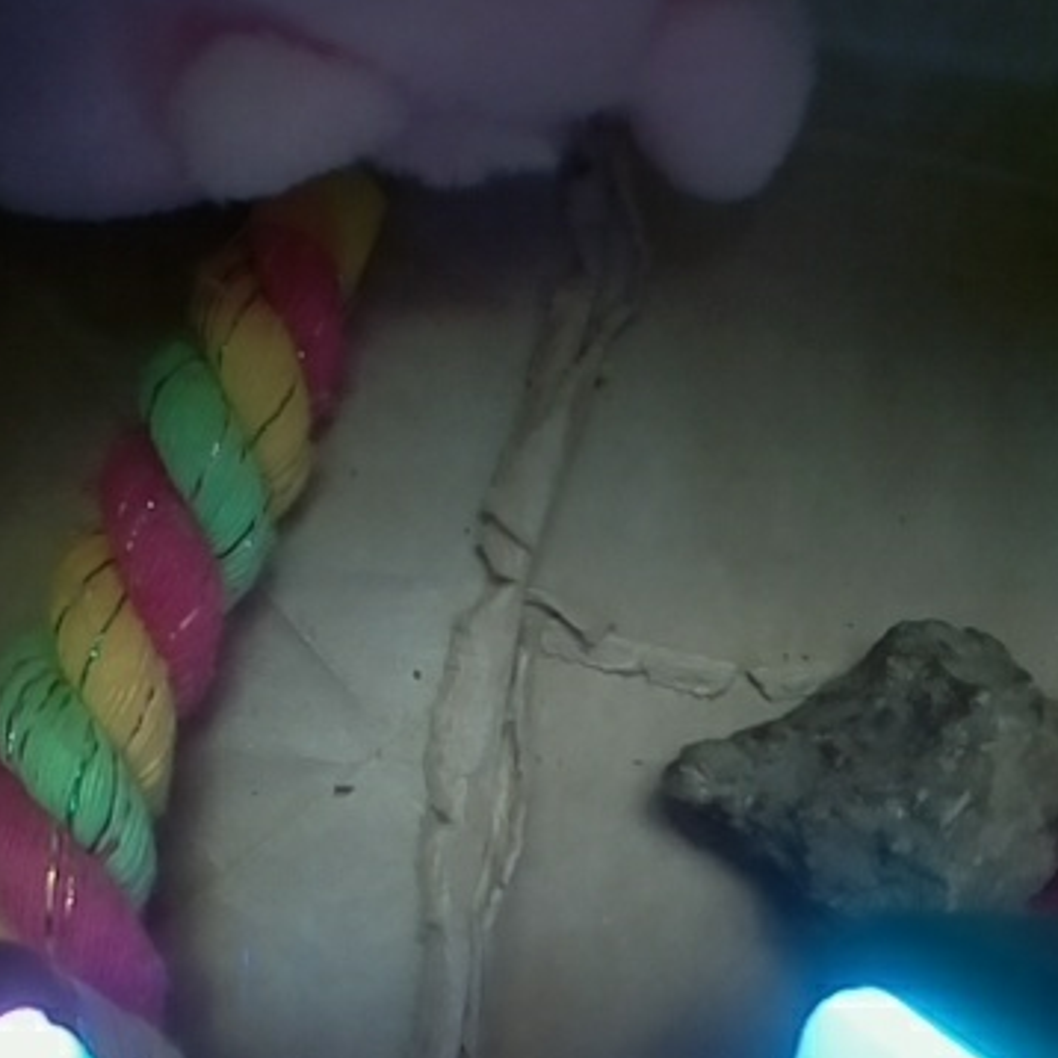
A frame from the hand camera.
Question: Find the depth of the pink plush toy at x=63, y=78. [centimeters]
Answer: 7.8 cm

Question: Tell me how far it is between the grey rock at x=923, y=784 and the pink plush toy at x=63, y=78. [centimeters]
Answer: 9.9 cm

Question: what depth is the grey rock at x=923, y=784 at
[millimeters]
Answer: 90 mm

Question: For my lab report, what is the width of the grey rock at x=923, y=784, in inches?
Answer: 1.1 in

